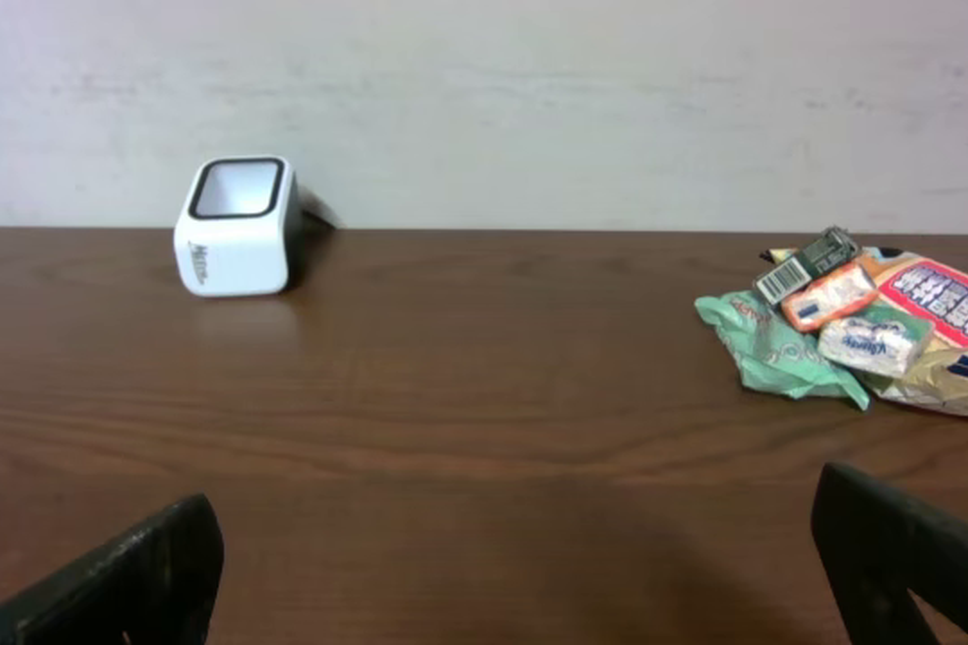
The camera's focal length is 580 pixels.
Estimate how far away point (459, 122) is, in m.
0.555
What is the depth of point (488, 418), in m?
0.363
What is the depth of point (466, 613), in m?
0.255
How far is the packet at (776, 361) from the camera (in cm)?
37.9
